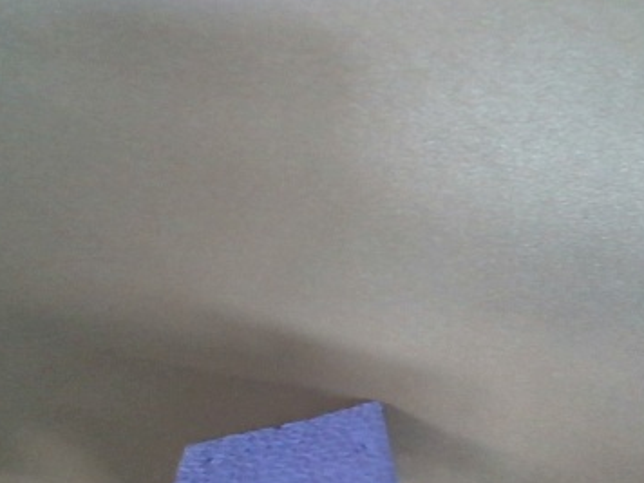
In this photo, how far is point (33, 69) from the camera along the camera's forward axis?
0.184 meters

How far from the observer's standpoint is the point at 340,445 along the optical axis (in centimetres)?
18.5

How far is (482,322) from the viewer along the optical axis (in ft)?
0.654

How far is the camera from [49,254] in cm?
19.3

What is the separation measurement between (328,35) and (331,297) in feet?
0.228

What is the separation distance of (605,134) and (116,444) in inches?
6.46

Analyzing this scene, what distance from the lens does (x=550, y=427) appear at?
0.678 feet

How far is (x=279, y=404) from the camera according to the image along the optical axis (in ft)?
0.666

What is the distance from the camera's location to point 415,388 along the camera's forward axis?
203 mm

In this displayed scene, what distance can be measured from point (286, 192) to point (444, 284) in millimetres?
51

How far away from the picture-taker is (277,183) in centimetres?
19.1

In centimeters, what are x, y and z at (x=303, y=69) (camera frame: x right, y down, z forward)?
(-0.5, -4.4, 18.5)

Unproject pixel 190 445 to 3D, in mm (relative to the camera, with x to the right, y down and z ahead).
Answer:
(-39, 61, 204)

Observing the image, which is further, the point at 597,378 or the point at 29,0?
the point at 597,378

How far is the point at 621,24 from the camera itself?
18.5 centimetres

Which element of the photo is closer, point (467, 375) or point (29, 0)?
point (29, 0)

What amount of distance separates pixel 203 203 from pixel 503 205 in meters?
0.082

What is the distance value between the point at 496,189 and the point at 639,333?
0.205 ft

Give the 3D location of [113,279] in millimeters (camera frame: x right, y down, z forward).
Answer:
(-57, 11, 194)

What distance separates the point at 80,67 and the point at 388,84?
3.10 inches

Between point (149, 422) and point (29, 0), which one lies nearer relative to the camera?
point (29, 0)
